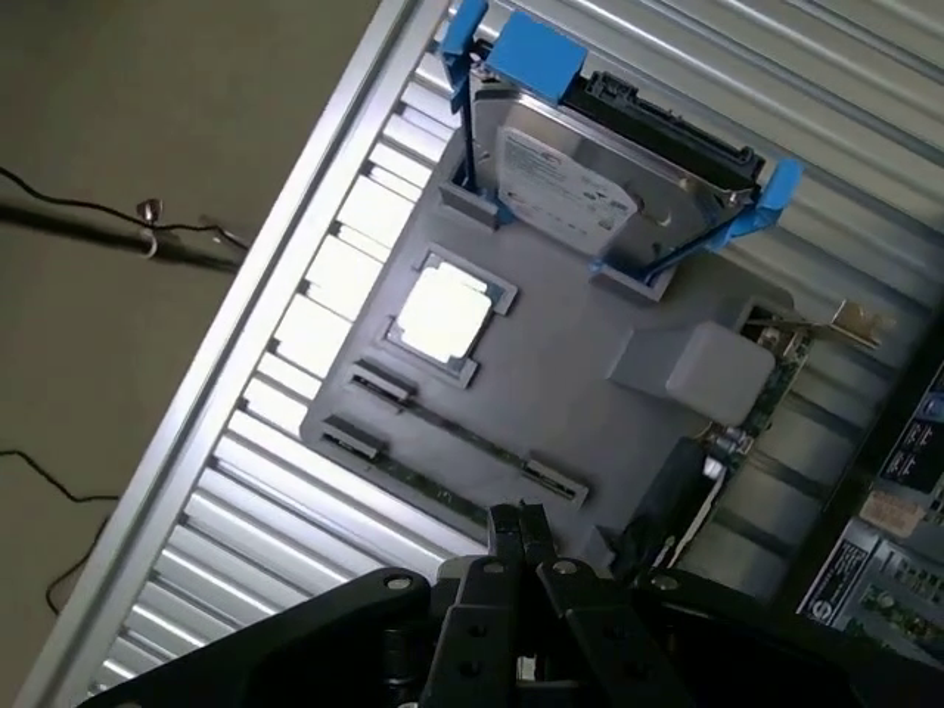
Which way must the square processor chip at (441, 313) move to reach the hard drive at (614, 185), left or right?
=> right
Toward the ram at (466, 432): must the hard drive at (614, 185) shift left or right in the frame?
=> left
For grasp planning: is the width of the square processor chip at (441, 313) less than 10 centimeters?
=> Yes
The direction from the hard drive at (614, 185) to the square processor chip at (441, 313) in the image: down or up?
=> down
